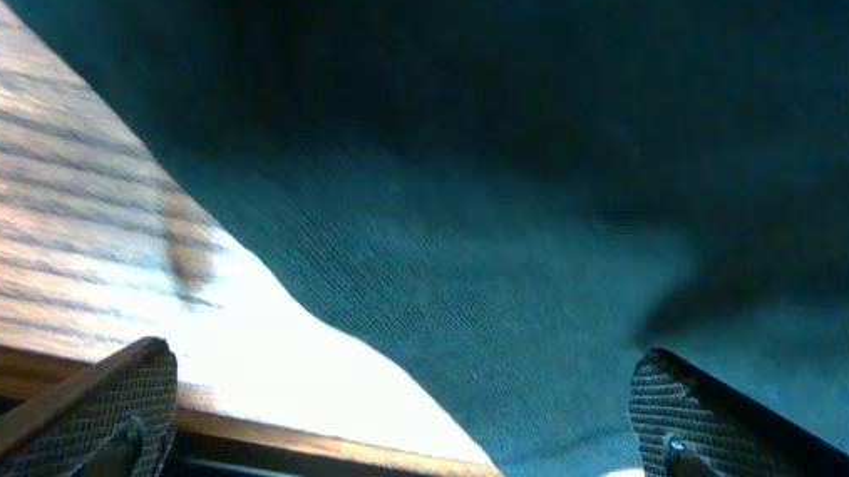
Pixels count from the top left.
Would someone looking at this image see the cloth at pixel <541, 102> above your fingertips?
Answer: yes
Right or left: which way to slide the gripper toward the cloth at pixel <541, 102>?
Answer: right
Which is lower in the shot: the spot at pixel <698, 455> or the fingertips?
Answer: the spot at pixel <698, 455>
